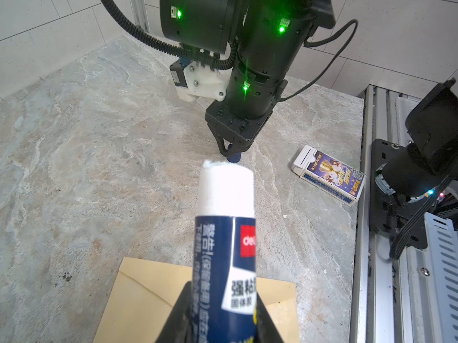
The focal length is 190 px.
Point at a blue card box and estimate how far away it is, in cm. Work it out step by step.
Position in the image: (331, 175)
Edge pixels: (321, 189), (337, 159)
Size in pixels = √((337 − 321)² + (189 − 159)²) = 34 px
True size ≈ 6.1 cm
Depth = focal length × true size / size in pixels = 190 × 6.1 / 34 = 34.1 cm
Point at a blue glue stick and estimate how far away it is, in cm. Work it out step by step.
Position in the image: (225, 231)
Edge pixels: (194, 251), (255, 253)
Size in pixels = √((255 − 194)² + (253 − 251)²) = 61 px
True size ≈ 2.3 cm
Depth = focal length × true size / size in pixels = 190 × 2.3 / 61 = 7.2 cm
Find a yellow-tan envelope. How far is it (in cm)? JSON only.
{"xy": [140, 296], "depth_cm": 22.6}
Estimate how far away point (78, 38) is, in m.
0.525
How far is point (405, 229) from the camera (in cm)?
26.7
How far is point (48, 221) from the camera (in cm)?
27.2
